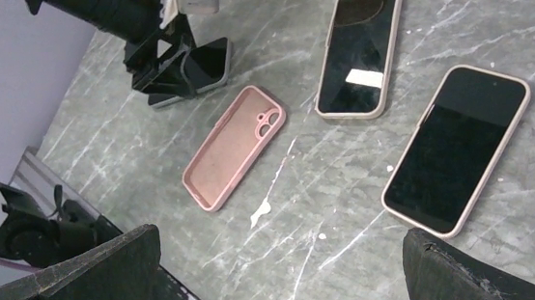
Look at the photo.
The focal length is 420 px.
Input: Say someone nudges the cream phone case at pixel (520, 110) straight away from the middle of the picture. Would it slide left or right?
Output: Right
Input: The cream phone case at pixel (520, 110) would vanish from the frame earliest under a pan in which direction, right or left?
Output: Left
